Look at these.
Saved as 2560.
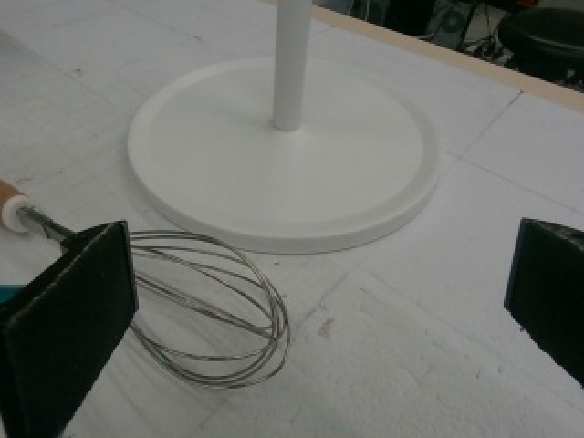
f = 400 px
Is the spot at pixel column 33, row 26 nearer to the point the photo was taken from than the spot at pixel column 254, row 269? Nope
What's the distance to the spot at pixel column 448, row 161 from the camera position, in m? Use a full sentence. Along the camera's viewing axis, the spot at pixel column 448, row 161 is 0.265 m out.
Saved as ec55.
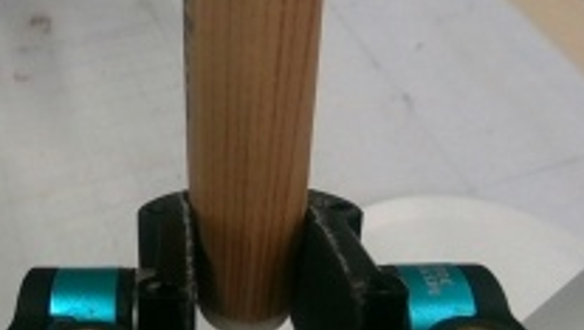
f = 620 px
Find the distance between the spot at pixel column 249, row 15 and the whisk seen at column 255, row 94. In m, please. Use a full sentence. Taking depth into account, the spot at pixel column 249, row 15 and the whisk seen at column 255, row 94 are 0.009 m apart.
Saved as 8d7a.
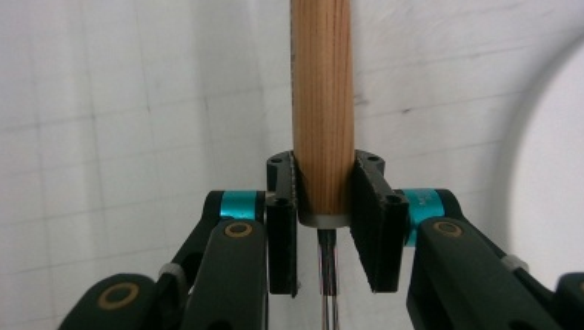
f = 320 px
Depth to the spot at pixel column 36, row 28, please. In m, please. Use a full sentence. The image puts the spot at pixel column 36, row 28 at a depth of 0.136 m.
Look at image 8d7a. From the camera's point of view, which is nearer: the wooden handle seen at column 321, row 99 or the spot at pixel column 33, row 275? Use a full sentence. Of the wooden handle seen at column 321, row 99 and the spot at pixel column 33, row 275, the camera is closer to the wooden handle seen at column 321, row 99.
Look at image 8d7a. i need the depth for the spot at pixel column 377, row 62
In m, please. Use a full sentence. The spot at pixel column 377, row 62 sits 0.137 m from the camera.
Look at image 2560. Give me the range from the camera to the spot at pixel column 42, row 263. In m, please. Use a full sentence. From the lens, the spot at pixel column 42, row 263 is about 0.189 m away.
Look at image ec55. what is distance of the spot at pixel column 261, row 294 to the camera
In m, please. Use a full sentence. The depth of the spot at pixel column 261, row 294 is 0.084 m.
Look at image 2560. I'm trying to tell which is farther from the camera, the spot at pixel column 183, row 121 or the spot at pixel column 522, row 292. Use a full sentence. Ranking the spot at pixel column 183, row 121 and the spot at pixel column 522, row 292 by depth, the farther comes out as the spot at pixel column 183, row 121.
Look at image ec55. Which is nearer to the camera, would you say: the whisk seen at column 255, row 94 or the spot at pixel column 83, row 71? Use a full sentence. Comparing the whisk seen at column 255, row 94 and the spot at pixel column 83, row 71, the smaller distance from the camera belongs to the whisk seen at column 255, row 94.
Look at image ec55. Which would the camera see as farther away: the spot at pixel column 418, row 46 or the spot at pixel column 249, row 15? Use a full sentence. Seen from the camera, of the spot at pixel column 418, row 46 and the spot at pixel column 249, row 15 the further one is the spot at pixel column 418, row 46.
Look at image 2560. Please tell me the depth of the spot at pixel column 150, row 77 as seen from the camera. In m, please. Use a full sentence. Measured from the camera, the spot at pixel column 150, row 77 is 0.328 m away.
